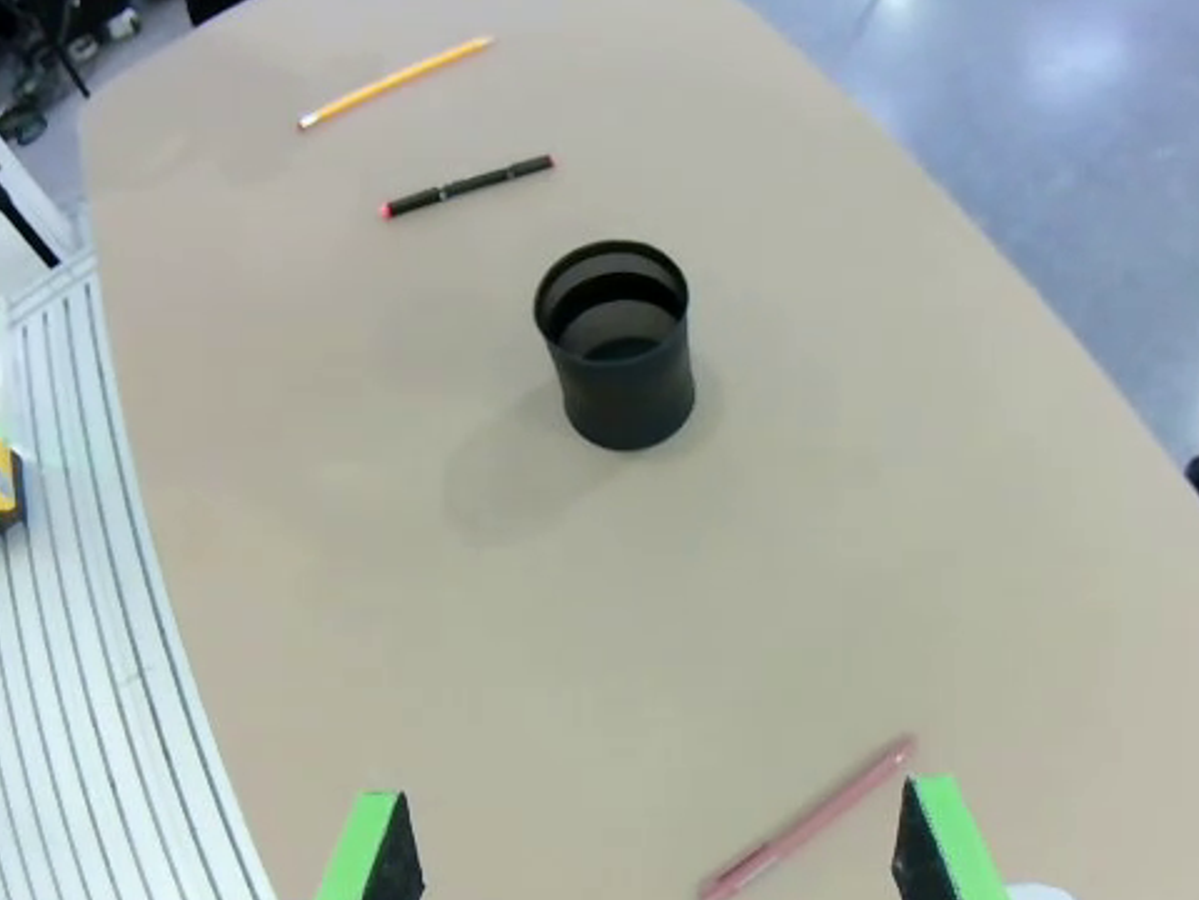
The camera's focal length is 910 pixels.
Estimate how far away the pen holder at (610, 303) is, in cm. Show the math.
True size ≈ 12.0 cm
Edge pixels: (608, 243), (619, 447)
Size in the image = √((619 − 608)² + (447 − 243)²) = 204 px
Distance = focal length × true size / size in the image = 910 × 12.0 / 204 = 53.5 cm
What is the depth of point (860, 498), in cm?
52.2
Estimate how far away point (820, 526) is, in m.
0.52
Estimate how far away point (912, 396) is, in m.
0.54
